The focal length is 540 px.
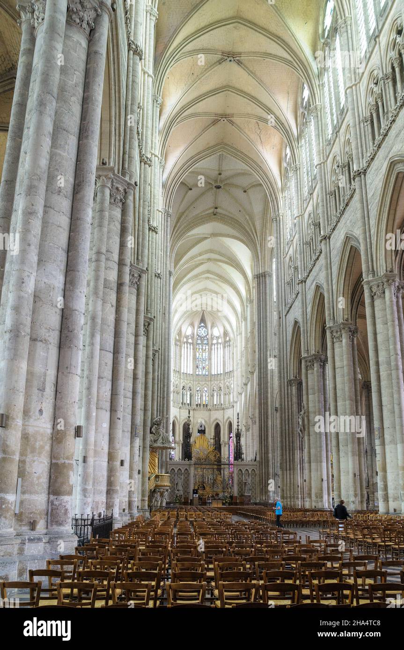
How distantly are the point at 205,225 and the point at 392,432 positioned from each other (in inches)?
1583

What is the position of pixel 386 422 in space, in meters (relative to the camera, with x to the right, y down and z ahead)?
(7.27, 3.86, 21.05)

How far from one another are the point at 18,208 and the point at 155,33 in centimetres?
2658

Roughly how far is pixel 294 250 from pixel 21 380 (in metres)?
32.3

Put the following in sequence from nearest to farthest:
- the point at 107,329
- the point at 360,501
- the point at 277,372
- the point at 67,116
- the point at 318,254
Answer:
1. the point at 67,116
2. the point at 107,329
3. the point at 360,501
4. the point at 318,254
5. the point at 277,372

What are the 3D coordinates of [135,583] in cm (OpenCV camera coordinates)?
(-61, 239, 494)

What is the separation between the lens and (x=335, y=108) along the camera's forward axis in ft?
94.6

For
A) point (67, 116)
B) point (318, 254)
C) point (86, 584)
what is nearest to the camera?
point (86, 584)

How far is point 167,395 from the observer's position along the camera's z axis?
138 ft

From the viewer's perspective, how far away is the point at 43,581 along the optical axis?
8.45 meters

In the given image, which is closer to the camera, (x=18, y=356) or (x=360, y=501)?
(x=18, y=356)

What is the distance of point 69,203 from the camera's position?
423 inches

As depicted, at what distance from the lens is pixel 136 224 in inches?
926

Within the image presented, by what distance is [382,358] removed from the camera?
70.9 feet

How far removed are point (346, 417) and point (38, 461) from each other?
65.4 ft

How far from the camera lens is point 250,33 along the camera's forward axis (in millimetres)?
33844

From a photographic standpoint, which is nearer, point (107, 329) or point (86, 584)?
point (86, 584)

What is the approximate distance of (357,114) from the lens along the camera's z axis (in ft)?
80.8

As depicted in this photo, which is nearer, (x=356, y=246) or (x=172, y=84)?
(x=356, y=246)

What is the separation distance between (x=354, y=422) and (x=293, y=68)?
72.9 feet

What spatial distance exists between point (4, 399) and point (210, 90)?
35063 millimetres

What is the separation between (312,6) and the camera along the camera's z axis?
31.3 meters
